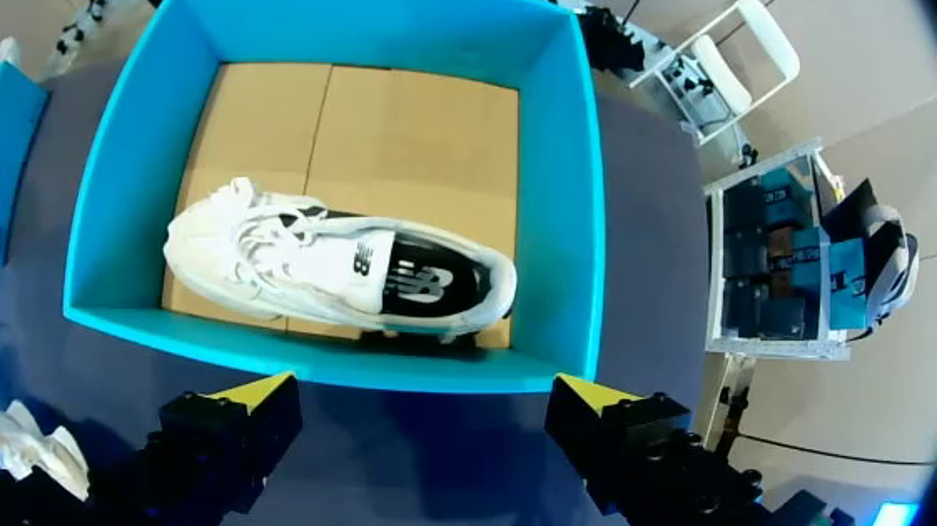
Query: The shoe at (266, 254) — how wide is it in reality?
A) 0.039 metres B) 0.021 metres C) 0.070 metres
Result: C
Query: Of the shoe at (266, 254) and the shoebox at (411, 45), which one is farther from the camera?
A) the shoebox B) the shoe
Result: A
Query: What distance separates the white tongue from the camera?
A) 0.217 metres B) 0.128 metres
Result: A
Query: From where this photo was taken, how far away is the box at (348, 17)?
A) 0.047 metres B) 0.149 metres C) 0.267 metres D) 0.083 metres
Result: C
